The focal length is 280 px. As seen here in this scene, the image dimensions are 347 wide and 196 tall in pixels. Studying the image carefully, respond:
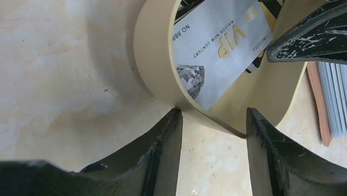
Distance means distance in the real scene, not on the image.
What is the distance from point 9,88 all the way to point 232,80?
11.8 centimetres

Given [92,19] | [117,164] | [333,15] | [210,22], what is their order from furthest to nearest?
[210,22] > [92,19] > [333,15] > [117,164]

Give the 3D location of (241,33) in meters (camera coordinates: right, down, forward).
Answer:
(0.045, -0.043, 0.176)

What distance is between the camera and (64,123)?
13.9 centimetres

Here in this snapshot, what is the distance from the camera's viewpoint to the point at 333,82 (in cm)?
24.6

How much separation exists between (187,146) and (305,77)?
14.2 centimetres

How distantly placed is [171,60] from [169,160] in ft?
0.137

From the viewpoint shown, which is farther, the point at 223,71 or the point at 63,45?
the point at 223,71

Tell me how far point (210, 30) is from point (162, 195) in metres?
0.104

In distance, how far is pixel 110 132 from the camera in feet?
0.494

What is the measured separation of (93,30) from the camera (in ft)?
0.461

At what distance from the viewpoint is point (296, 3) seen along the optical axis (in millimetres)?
194

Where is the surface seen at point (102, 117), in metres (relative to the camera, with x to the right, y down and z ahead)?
(-0.035, 0.010, 0.148)

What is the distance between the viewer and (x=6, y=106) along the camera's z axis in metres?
0.125

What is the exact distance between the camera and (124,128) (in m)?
0.155

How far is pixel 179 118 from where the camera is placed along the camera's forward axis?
0.132m

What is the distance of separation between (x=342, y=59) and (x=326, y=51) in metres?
0.010

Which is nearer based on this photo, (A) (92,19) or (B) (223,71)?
(A) (92,19)

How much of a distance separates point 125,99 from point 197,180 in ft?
0.247

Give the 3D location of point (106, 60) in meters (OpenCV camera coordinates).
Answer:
(-0.034, -0.019, 0.146)

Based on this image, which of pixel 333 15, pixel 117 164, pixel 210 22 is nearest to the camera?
pixel 117 164

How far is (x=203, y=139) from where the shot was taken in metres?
0.186

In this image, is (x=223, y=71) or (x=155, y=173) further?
(x=223, y=71)
